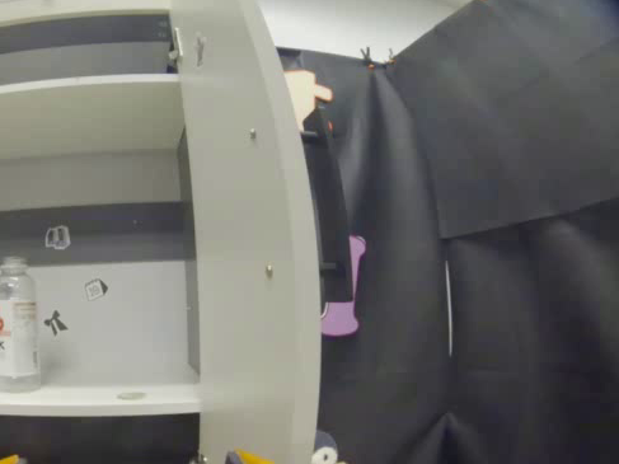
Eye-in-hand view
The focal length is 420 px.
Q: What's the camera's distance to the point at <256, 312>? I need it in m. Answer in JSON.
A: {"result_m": 0.273}
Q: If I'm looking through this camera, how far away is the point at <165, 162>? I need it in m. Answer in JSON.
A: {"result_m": 0.728}
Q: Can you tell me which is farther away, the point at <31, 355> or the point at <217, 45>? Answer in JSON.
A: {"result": "point at <31, 355>"}
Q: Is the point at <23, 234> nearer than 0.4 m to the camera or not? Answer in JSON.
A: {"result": false}
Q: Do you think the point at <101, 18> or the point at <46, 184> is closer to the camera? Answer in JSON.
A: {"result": "point at <101, 18>"}
